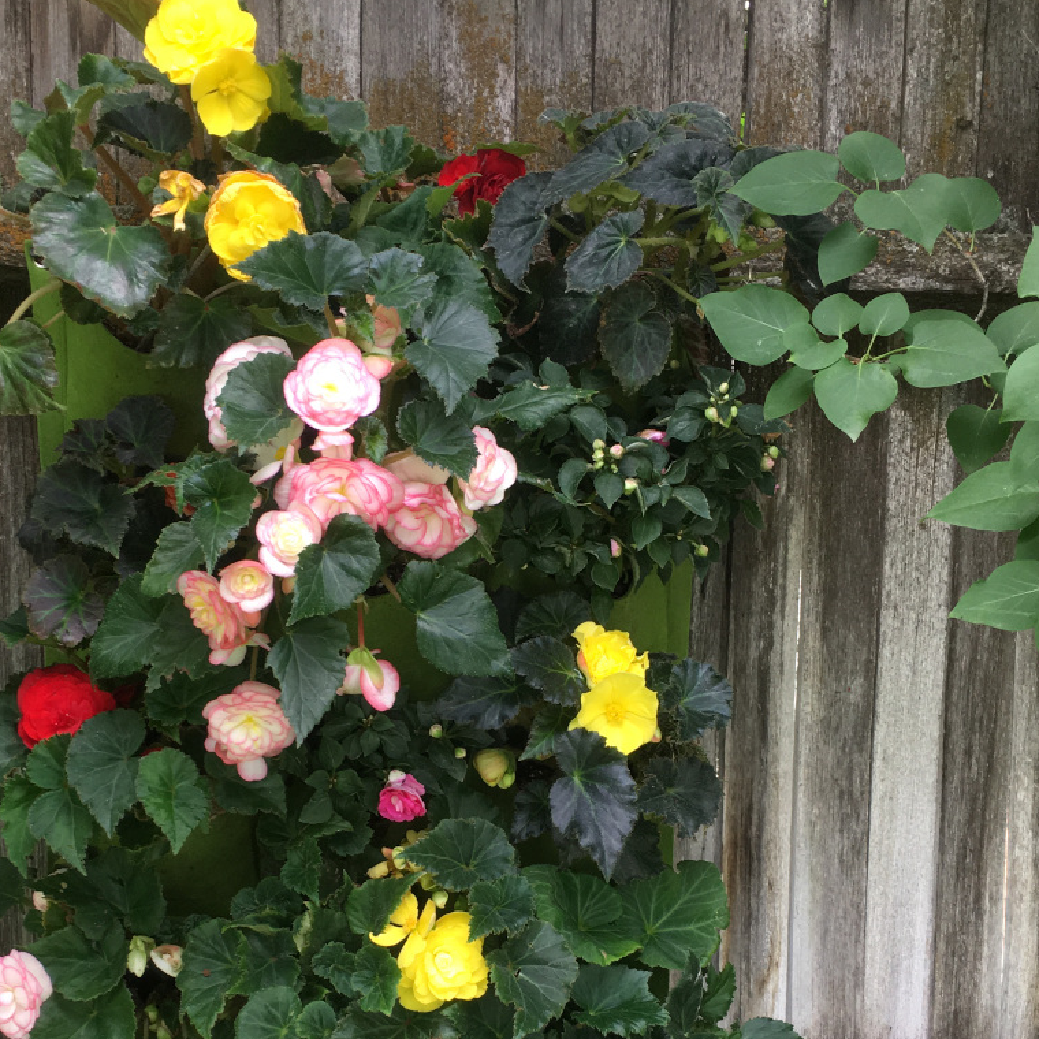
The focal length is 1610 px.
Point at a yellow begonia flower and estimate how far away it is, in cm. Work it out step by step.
Pixel: (196, 30)
Edges: (146, 56), (242, 7)
Span in the image = √((242 - 146)² + (56 - 7)²) = 108 px
Actual span ≈ 10.0 cm
Depth = focal length · actual span / span in the image = 1610 · 10.0 / 108 = 149.1 cm
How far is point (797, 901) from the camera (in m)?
2.075
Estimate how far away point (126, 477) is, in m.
1.619
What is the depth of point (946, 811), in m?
2.087
